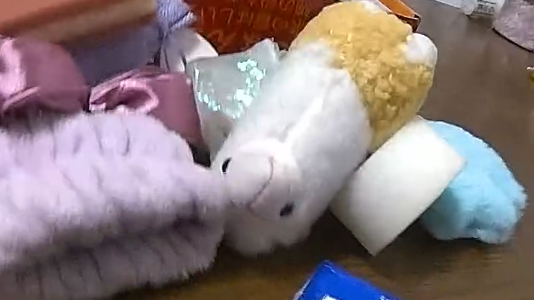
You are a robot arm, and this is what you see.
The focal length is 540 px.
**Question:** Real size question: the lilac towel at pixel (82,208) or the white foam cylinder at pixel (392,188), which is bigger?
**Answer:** The lilac towel.

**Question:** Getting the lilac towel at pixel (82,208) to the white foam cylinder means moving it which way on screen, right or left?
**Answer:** Right.

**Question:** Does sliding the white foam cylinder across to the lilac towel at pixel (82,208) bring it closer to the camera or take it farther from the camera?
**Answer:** Closer.

